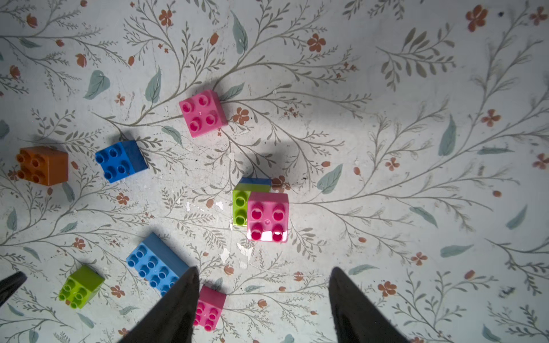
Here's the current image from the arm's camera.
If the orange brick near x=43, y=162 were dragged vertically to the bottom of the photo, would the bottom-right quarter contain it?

no

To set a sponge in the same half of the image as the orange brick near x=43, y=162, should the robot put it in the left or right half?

left

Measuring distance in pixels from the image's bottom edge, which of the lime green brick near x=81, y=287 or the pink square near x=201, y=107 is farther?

the pink square

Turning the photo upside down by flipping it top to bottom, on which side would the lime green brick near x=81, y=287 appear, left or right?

left

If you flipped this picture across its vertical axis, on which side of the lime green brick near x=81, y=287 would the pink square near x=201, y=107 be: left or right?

left

